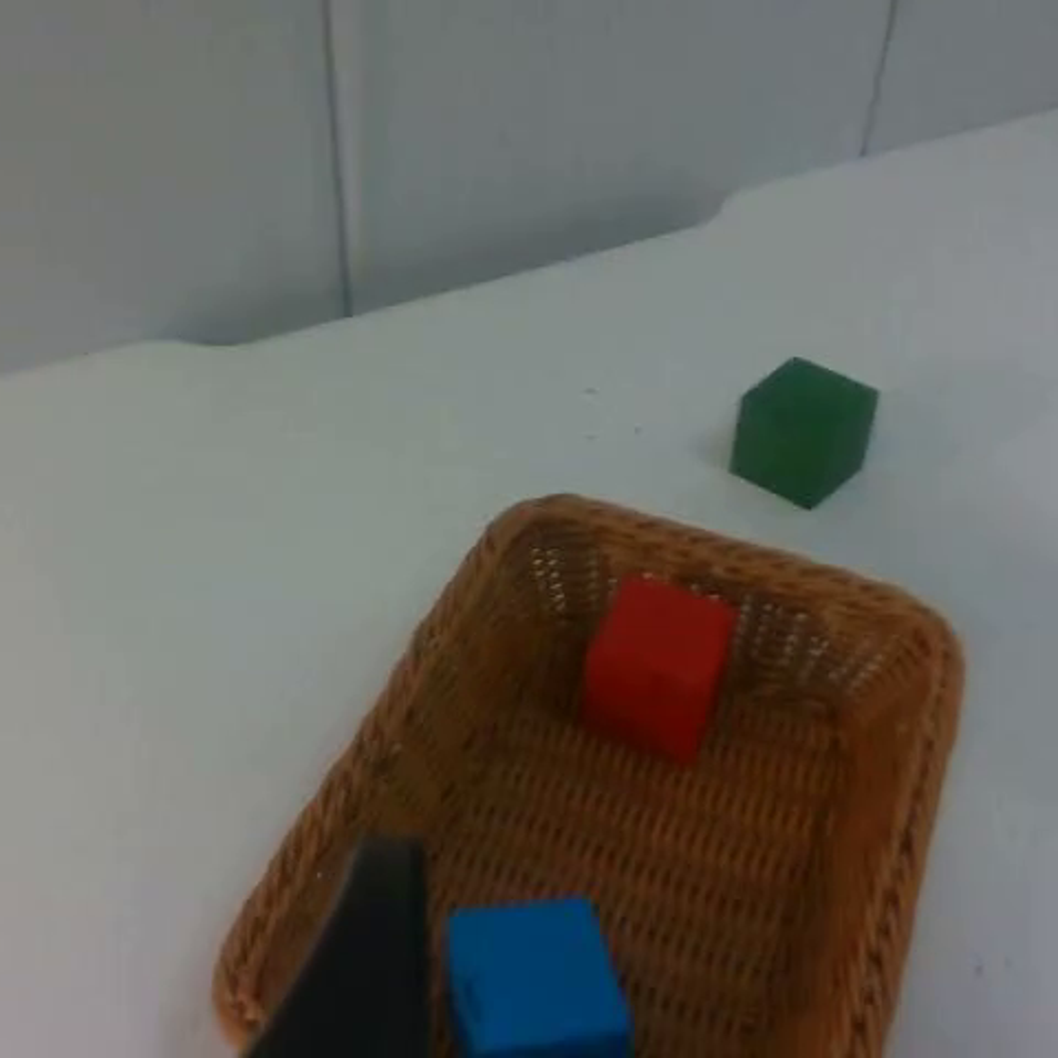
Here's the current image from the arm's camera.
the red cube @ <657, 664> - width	0.05 m
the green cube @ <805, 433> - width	0.07 m
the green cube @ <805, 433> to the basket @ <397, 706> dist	0.28 m
